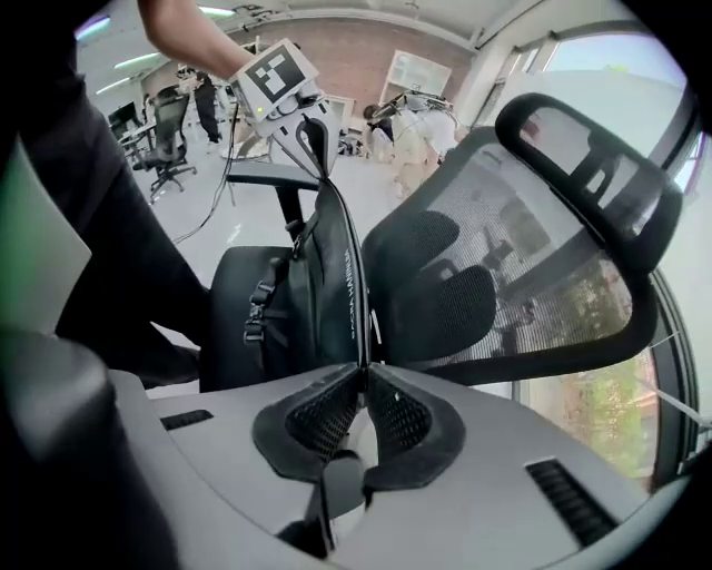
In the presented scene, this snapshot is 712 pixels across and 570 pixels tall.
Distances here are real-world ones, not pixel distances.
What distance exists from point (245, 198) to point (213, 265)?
713 millimetres

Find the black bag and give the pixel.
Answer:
[312, 291]

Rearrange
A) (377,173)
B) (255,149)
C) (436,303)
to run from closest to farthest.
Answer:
1. (436,303)
2. (255,149)
3. (377,173)

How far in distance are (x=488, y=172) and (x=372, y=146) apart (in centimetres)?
284.7

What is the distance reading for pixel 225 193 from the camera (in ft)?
3.939

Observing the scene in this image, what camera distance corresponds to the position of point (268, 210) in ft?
4.099

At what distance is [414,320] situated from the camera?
0.339m

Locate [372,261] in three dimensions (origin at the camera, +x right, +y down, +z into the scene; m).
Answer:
(0.028, -0.064, 0.470)

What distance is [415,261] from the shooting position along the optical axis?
0.361m

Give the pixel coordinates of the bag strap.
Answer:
[257,312]

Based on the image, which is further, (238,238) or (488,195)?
(238,238)

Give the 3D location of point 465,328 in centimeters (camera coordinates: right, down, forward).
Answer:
(17.6, 7.7, 25.5)

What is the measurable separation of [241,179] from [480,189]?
0.518 meters

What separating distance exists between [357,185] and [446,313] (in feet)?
6.324

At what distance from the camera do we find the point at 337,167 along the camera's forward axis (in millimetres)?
1873

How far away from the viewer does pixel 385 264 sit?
43.0 centimetres

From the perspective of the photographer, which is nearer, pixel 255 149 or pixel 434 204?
pixel 434 204

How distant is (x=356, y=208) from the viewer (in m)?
1.582

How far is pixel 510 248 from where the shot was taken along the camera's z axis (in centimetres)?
22.3
